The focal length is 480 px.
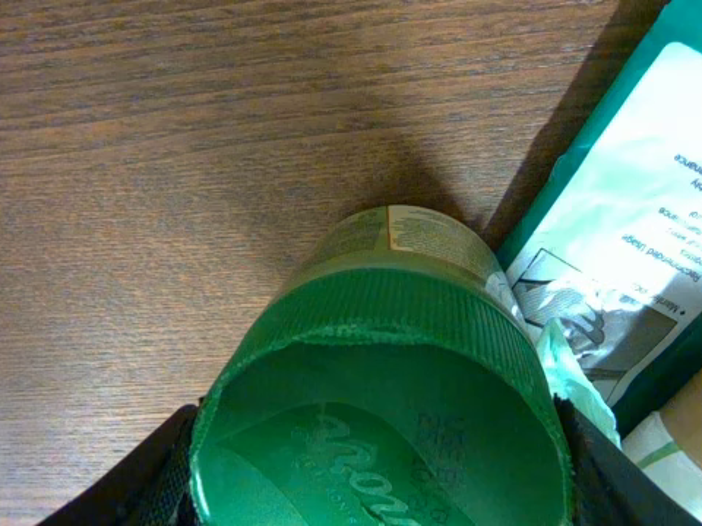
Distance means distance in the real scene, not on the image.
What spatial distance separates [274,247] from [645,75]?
0.119 meters

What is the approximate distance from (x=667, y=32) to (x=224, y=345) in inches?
6.57

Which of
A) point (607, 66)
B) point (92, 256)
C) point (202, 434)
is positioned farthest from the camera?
point (92, 256)

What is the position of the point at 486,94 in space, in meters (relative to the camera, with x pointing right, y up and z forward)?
(0.040, 0.050, 0.139)

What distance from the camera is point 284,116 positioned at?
14.6cm

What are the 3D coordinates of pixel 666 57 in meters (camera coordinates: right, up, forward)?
(0.080, 0.052, 0.116)

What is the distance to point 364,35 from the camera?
136 millimetres

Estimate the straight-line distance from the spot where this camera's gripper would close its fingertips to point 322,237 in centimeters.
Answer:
7.0

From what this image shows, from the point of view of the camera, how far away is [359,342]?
0.232 ft

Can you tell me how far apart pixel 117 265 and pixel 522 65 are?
0.148m

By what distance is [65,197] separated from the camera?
0.162 meters

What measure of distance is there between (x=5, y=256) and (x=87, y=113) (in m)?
0.064

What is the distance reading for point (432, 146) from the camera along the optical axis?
0.146 metres

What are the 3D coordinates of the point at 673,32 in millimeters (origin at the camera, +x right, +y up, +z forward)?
(81, 58, 115)

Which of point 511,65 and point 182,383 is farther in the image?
point 182,383

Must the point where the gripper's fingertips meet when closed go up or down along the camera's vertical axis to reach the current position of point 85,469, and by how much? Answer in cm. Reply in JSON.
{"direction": "down", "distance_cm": 5.4}

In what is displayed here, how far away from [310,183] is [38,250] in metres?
0.101

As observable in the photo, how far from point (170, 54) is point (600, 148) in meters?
0.127

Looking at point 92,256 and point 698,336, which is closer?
point 698,336

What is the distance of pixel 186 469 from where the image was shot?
0.224ft

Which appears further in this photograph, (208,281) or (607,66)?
(208,281)

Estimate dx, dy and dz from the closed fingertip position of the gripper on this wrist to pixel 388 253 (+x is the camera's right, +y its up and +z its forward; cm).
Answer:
(0.4, 3.7, 0.1)

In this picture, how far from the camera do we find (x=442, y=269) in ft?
0.302

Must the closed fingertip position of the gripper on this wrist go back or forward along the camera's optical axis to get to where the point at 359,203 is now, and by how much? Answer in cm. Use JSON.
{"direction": "forward", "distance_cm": 6.0}

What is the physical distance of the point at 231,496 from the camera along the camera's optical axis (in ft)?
0.250

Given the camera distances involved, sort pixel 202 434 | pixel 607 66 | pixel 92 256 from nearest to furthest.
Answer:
1. pixel 202 434
2. pixel 607 66
3. pixel 92 256

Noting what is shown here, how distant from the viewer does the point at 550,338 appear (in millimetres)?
140
